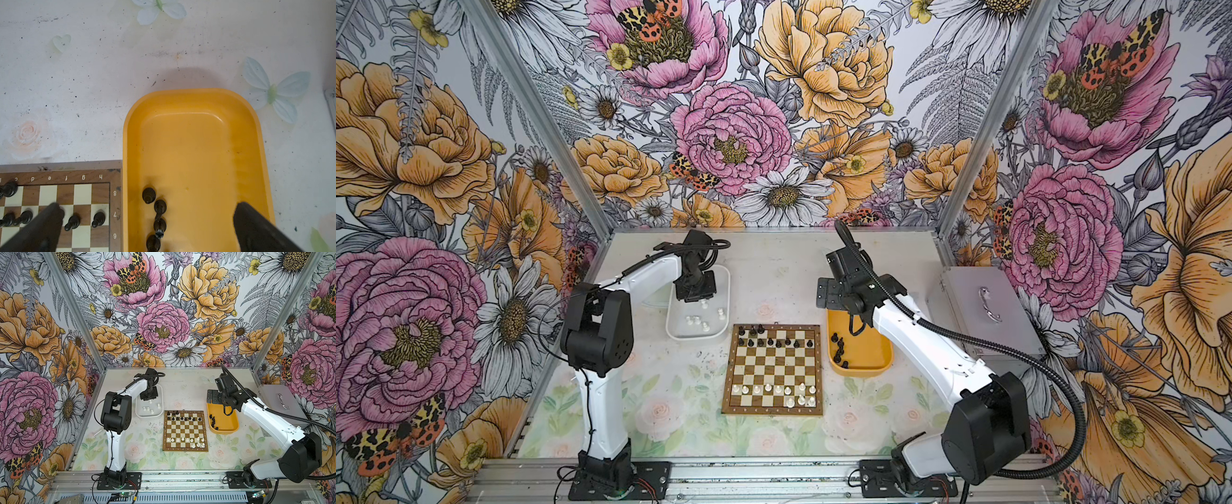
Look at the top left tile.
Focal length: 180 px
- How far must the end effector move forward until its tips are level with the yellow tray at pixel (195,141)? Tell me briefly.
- About 15.8 cm.
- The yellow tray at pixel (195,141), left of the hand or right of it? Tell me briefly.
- Right!
